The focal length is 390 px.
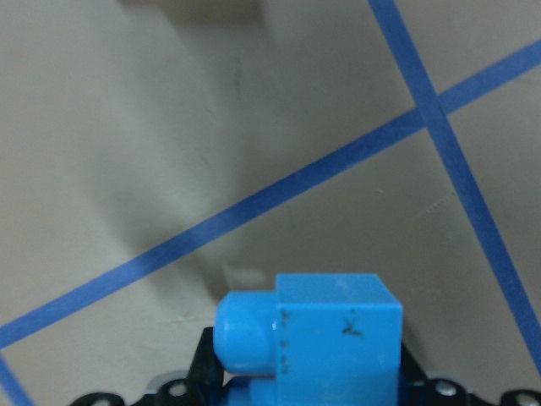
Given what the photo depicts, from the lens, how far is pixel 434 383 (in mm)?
113

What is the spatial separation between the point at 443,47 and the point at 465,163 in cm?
5.2

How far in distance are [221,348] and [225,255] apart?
6.3cm

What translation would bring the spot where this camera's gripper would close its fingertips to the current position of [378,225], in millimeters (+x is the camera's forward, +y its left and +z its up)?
(22, -37, 48)

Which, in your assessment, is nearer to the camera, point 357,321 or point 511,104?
point 357,321

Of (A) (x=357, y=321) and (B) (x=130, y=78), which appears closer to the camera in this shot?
(A) (x=357, y=321)

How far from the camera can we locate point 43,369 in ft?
0.63

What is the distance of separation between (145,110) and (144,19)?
0.125 feet

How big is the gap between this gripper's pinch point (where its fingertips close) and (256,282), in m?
0.04

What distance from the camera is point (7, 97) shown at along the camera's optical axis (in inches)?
6.78

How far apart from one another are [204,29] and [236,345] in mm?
129

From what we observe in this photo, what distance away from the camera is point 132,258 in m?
0.18

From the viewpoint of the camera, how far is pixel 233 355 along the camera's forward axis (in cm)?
12.4

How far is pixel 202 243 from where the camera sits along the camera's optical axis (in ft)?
0.60

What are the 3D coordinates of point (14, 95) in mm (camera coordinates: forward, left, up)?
(172, 114, 48)

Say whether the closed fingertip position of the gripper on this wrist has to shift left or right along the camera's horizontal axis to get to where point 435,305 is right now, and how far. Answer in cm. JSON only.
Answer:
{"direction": "right", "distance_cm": 6.6}

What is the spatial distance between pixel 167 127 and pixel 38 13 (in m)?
0.07

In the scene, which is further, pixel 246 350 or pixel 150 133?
pixel 150 133

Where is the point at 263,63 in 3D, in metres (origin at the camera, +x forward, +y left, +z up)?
(0.171, 0.004, 0.061)

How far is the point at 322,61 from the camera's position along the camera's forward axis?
0.560 feet

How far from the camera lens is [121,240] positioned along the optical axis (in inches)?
7.19

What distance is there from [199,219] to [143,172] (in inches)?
1.30

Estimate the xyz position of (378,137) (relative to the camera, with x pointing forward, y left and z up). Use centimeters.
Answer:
(17.6, -4.7, 3.0)

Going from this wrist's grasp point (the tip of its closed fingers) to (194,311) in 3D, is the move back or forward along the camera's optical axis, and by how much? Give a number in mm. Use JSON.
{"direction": "forward", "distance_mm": 28}

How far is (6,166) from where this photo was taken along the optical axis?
0.580 ft
